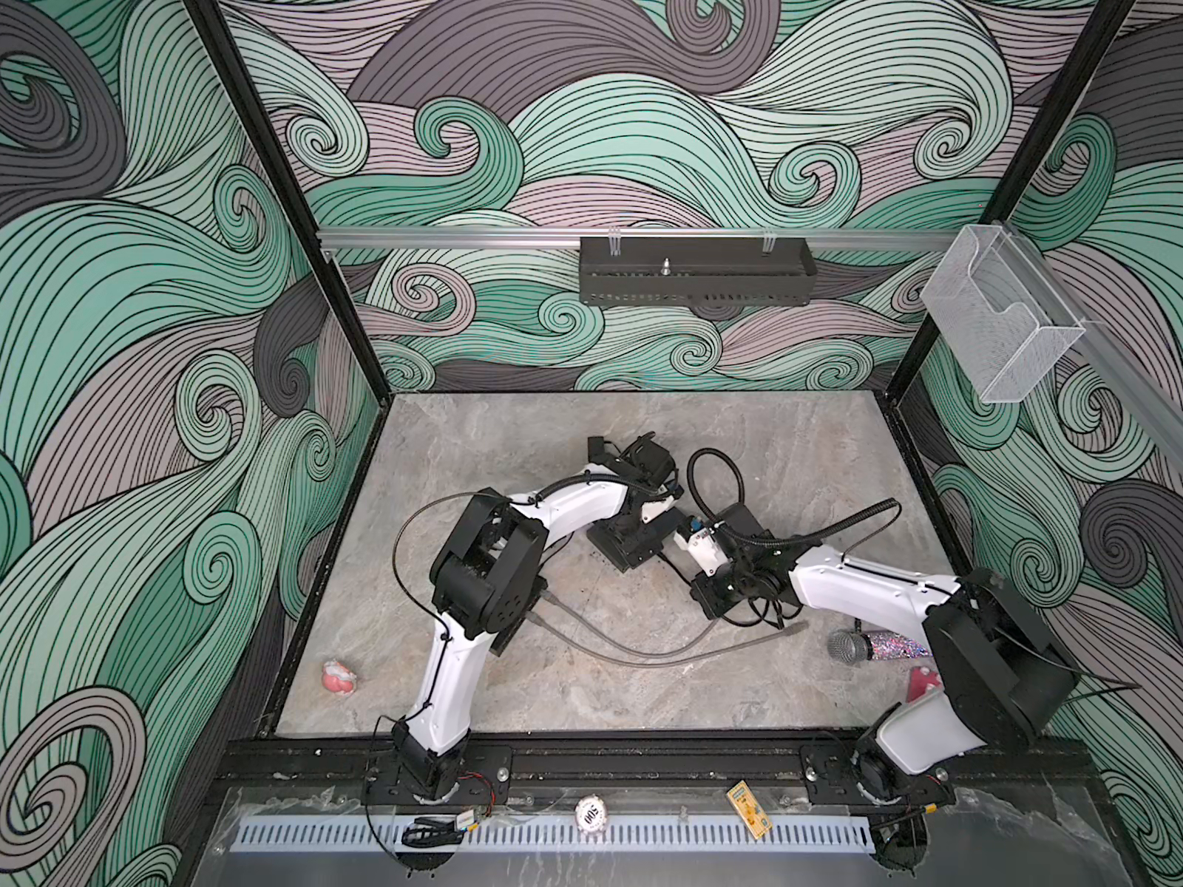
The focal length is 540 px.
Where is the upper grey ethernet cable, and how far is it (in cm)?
(597, 630), 88.6 cm
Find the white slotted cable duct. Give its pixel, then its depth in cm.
(602, 834), 70.6 cm
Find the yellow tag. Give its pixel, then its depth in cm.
(759, 822), 70.1 cm
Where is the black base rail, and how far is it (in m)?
(483, 772), 0.754 m
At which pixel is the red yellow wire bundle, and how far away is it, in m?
(493, 800), 0.720 m
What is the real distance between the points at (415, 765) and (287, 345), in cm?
70.5
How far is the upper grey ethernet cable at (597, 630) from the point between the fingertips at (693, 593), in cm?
16.9
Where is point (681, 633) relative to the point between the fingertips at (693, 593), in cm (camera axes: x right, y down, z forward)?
-2.2, 6.1, -1.4
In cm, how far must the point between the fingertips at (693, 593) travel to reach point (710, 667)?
11.5
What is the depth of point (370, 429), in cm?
123.2
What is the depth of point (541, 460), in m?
1.13
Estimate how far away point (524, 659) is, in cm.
85.9
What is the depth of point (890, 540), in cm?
100.5
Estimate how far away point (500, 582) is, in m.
0.54
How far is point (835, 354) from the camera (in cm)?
122.8
